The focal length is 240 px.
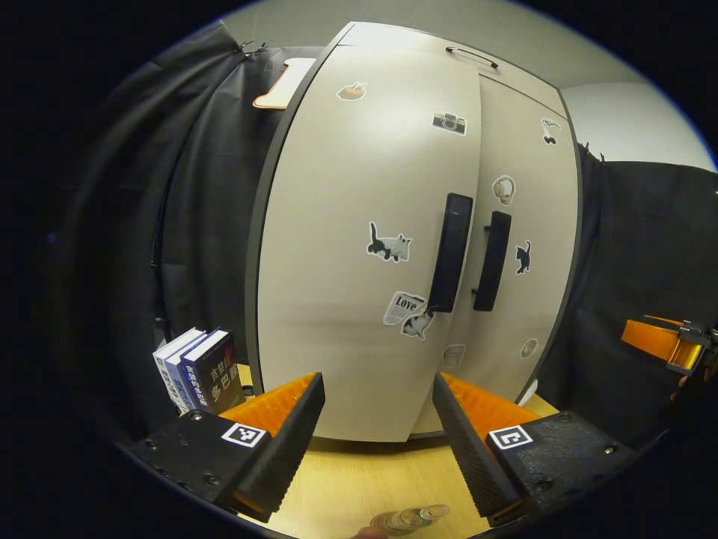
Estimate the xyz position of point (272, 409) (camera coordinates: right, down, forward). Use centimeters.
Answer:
(-4.5, 7.9, 9.5)

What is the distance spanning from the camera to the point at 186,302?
0.55 m

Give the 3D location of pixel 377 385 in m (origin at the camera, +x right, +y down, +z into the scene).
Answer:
(0.022, 0.180, 0.293)

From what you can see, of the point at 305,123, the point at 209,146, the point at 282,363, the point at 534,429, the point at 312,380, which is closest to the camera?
the point at 534,429

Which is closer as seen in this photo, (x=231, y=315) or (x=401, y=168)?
(x=401, y=168)

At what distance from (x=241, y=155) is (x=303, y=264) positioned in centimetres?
53.5

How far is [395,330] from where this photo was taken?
277 mm

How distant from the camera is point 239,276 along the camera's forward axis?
61.3cm

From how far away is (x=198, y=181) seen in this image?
1.701 feet

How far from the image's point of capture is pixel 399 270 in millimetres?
264

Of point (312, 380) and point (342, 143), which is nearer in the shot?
point (312, 380)

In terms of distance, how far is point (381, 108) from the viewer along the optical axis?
0.23 m

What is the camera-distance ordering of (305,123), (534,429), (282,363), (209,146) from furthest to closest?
1. (209,146)
2. (282,363)
3. (305,123)
4. (534,429)

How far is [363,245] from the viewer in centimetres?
25.9

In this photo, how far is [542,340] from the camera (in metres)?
0.32

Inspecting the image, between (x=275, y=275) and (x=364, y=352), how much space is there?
0.496 ft

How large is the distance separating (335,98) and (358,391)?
1.454ft

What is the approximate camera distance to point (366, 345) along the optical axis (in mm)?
281

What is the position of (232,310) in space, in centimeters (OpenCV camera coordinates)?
(-37.2, 13.2, 62.5)

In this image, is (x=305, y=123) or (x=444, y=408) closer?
(x=444, y=408)

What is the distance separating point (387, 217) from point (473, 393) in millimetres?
208

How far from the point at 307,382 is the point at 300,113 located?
32.0 cm

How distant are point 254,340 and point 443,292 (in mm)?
254
